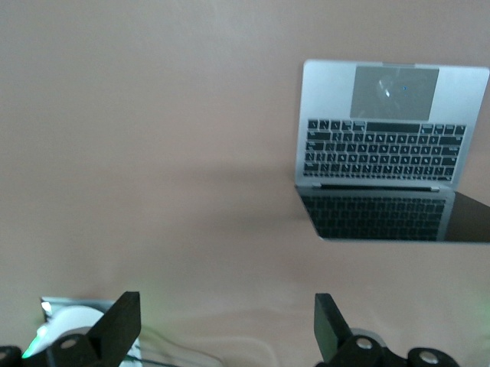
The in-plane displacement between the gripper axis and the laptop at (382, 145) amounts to 9.6 in to the right and 4.1 in up.
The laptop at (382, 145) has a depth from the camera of 20.2 in.
